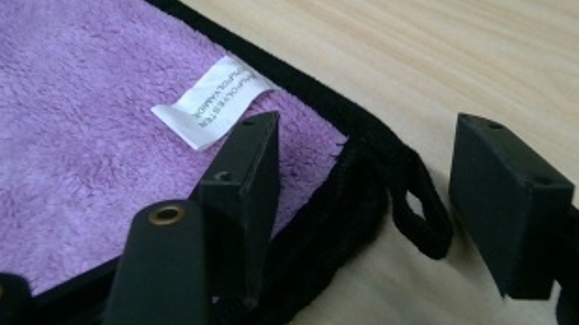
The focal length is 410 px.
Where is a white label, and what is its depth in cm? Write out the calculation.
Position in the image: (213, 103)
Endpoints: (175, 132), (249, 65)
Apparent size = sqrt((249 - 175)**2 + (132 - 65)**2) = 100 px
True size ~ 2.9 cm
Distance = focal length * true size / apparent size = 410 * 2.9 / 100 = 11.9 cm
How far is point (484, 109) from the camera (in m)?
0.125
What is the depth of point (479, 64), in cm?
13.4
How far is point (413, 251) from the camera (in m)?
0.104
